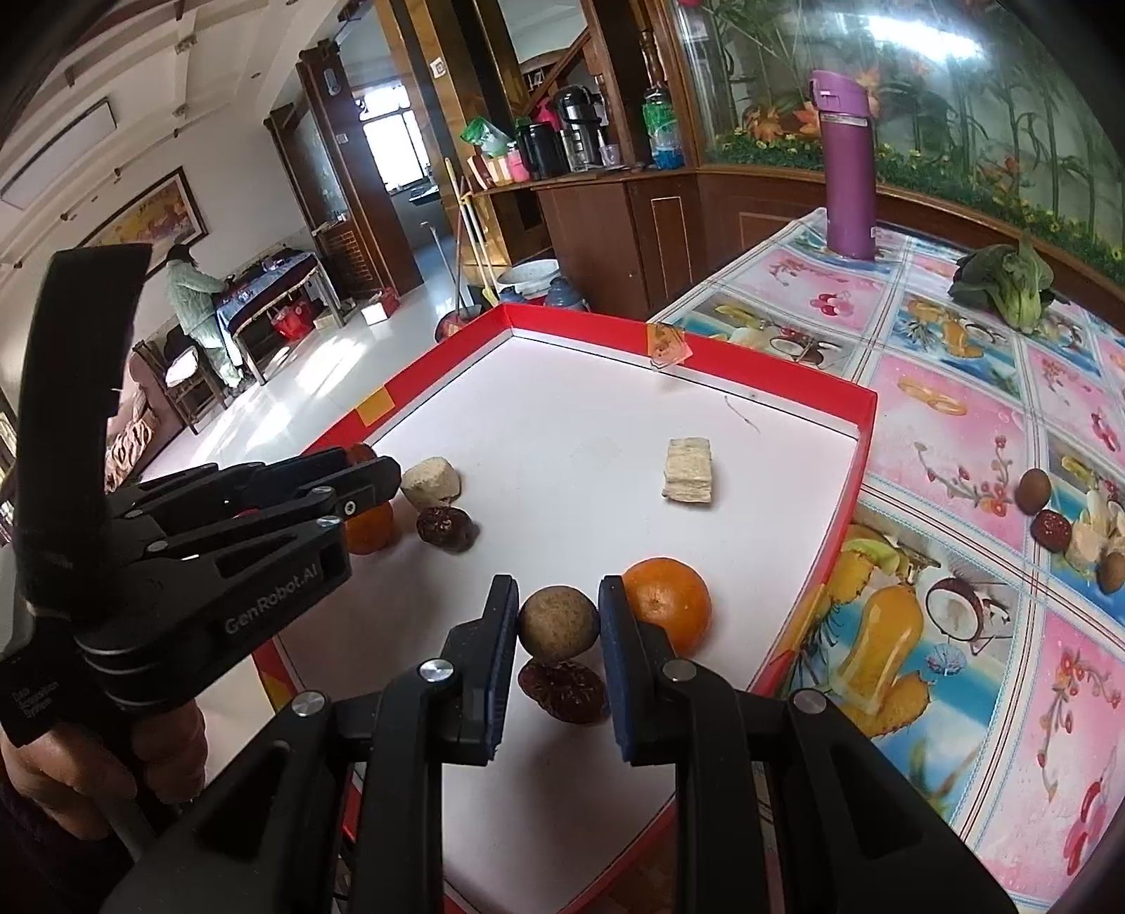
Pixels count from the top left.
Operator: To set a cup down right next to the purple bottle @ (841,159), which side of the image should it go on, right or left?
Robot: right
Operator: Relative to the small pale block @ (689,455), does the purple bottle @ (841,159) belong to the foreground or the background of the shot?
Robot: the background
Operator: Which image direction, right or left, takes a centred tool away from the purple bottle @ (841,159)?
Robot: left
